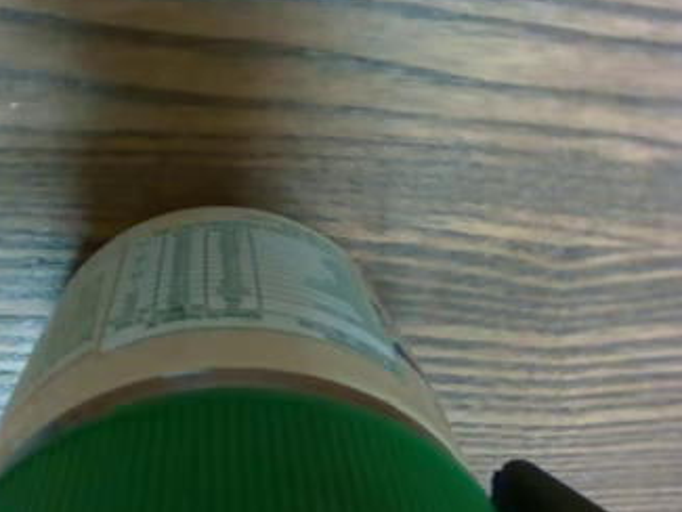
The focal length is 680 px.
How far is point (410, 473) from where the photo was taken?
70 millimetres

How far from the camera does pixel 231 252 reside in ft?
0.34

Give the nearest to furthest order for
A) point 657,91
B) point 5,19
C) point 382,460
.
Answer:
point 382,460, point 5,19, point 657,91

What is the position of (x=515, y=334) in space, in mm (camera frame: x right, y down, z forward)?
(35, 16, 147)

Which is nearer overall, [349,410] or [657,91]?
[349,410]

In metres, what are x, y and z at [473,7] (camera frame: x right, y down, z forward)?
(0.022, -0.043, 0.120)

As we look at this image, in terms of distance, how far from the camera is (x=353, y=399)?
0.247 ft

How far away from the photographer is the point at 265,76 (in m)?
0.12

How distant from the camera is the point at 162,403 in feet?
0.23

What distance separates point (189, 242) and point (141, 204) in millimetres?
20

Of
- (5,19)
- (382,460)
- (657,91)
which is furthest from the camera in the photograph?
(657,91)

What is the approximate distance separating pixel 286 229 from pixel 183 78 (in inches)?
1.26

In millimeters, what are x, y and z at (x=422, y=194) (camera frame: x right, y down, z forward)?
(15, -12, 131)

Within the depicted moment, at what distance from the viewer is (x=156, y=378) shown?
0.237ft

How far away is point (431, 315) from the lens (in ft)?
0.47

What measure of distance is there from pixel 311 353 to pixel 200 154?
55mm

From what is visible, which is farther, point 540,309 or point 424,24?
point 540,309

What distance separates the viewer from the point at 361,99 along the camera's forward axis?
4.81 inches

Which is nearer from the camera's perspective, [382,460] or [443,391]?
[382,460]

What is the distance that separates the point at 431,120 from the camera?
0.413 feet

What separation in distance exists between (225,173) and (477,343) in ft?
0.21

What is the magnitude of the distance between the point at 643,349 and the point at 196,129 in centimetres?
10.4
